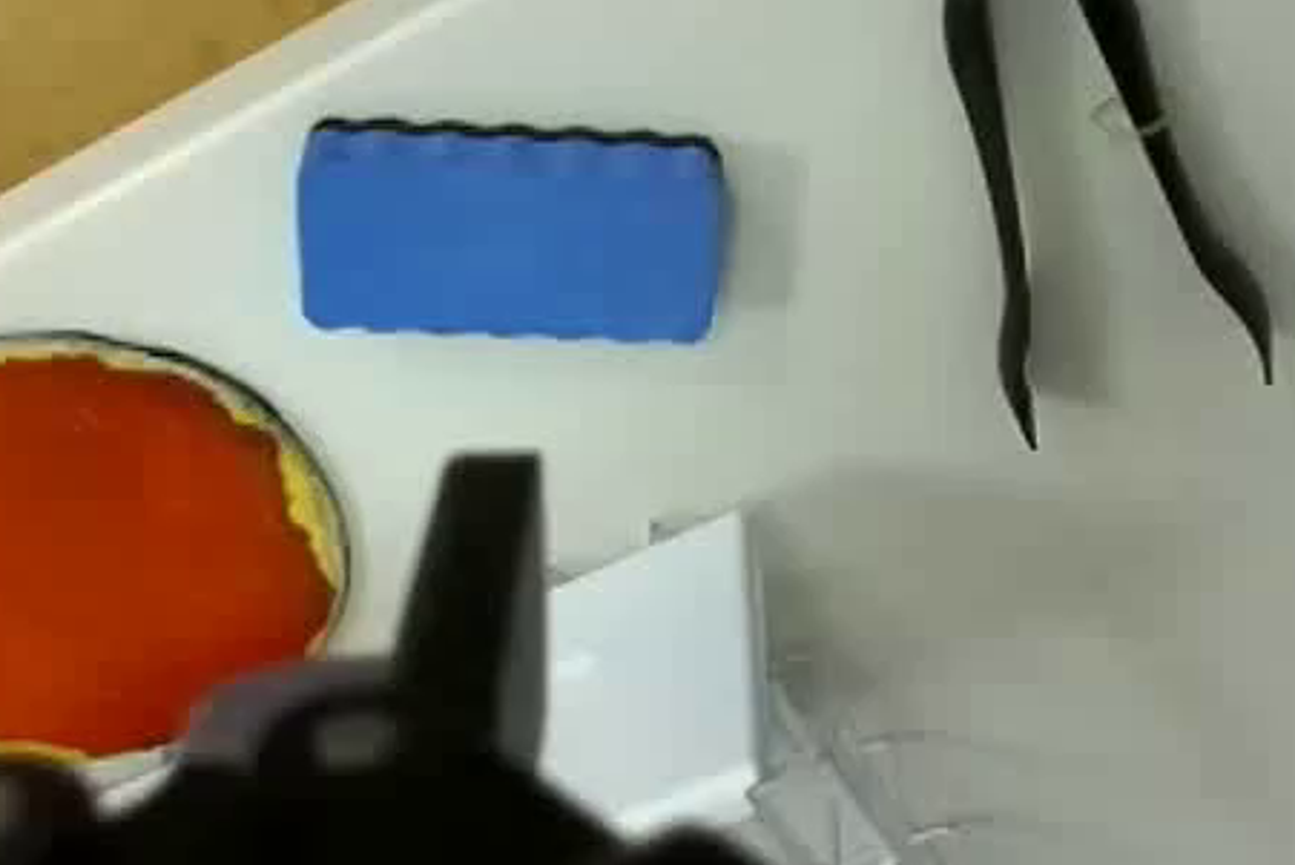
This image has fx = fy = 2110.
the sponge width, estimated: 2.2 in
the sponge measured length: 4.3 in
depth of the sponge: 20.7 in
